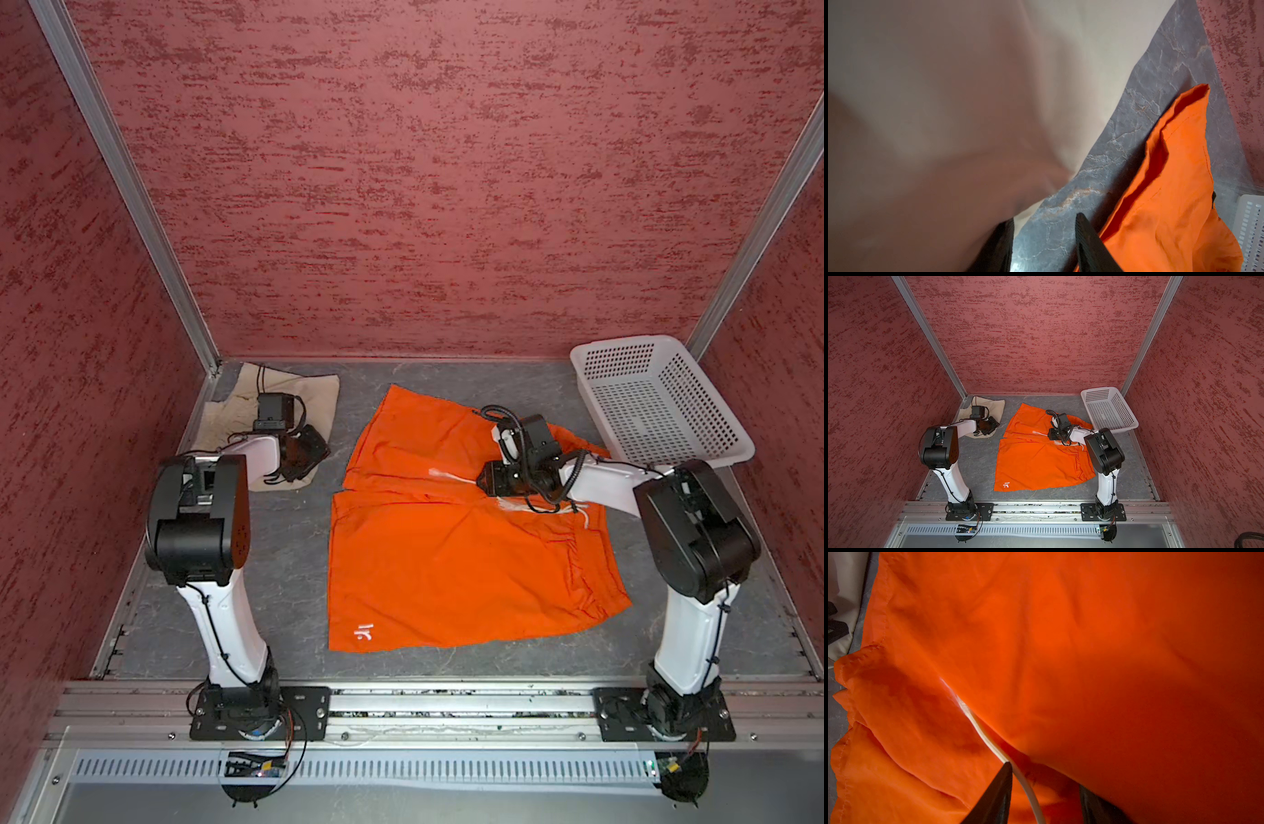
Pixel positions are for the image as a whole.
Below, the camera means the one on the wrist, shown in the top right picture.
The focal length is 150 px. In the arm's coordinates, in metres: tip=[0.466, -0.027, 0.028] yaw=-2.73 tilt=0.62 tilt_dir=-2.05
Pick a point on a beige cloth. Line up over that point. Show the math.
Beige cloth: at (946, 106)
Going straight down, the gripper lands at: (1032, 211)
Offset right in the picture ≈ -0.048 m
Offset up in the picture ≈ 0.066 m
Picture right, in the arm's axes = (cos(yaw), sin(yaw)) = (cos(-2.73), sin(-2.73)) = (-0.916, -0.400)
Picture up, in the arm's axes = (-sin(yaw), cos(yaw)) = (0.400, -0.916)
Move = offset right × picture right + offset up × picture up = -0.048 × (-0.916, -0.400) + 0.066 × (0.400, -0.916) = (0.070, -0.041) m
Target = tip + move = (0.466, -0.027) + (0.070, -0.041) = (0.536, -0.068) m
Distance to move = √(0.070² + (-0.041)²) = 0.081 m
Lined up before the move (within 0.02 m)? 0.081 ≥ 0.02, so no
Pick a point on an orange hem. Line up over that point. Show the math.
Orange hem: at (1170, 176)
Going straight down, the gripper lands at: (1032, 211)
Offset right in the picture ≈ 0.191 m
Offset up in the picture ≈ -0.008 m (measured parallel to the ground, though from here the point appears above the landing spot)
Picture right, in the arm's axes = (cos(yaw), sin(yaw)) = (cos(-2.73), sin(-2.73)) = (-0.916, -0.400)
Picture up, in the arm's axes = (-sin(yaw), cos(yaw)) = (0.400, -0.916)
Move = offset right × picture right + offset up × picture up = 0.191 × (-0.916, -0.400) + (-0.008) × (0.400, -0.916) = (-0.178, -0.069) m
Target = tip + move = (0.466, -0.027) + (-0.178, -0.069) = (0.288, -0.096) m
Distance to move = √((-0.178)² + (-0.069)²) = 0.191 m
Lined up before the move (within 0.02 m)? 0.191 ≥ 0.02, so no
